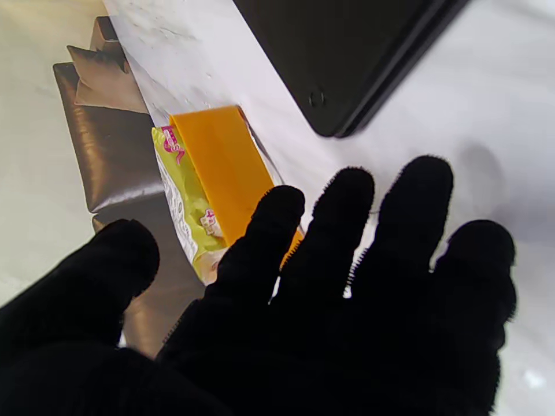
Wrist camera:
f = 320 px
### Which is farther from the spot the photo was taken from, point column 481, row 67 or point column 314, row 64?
Point column 314, row 64

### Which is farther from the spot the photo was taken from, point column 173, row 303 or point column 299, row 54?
Point column 173, row 303

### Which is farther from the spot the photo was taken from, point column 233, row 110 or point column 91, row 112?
Point column 91, row 112

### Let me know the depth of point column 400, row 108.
15.3 cm

